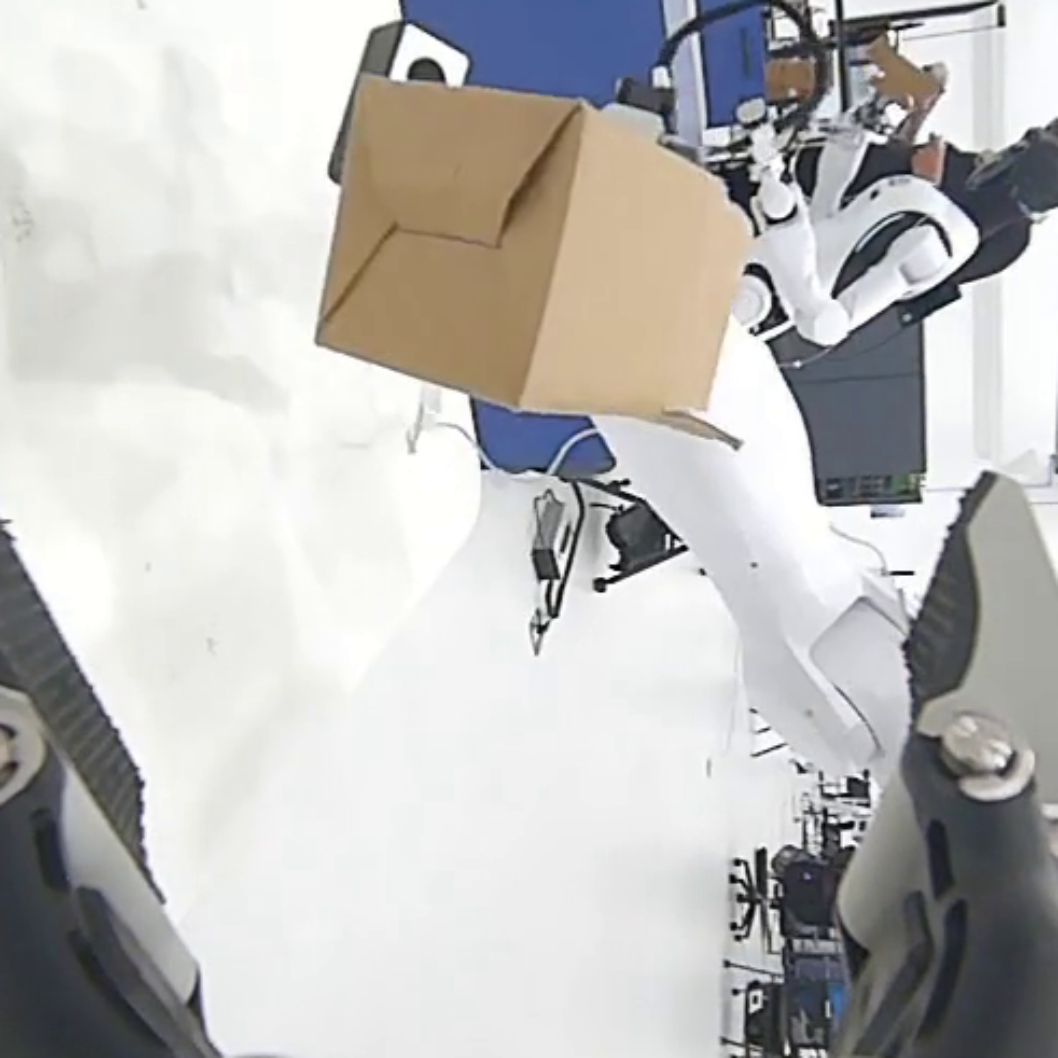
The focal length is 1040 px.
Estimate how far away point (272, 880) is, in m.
2.017
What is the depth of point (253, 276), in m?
0.506
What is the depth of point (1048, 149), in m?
2.353
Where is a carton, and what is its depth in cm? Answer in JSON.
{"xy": [529, 244], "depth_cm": 26.8}
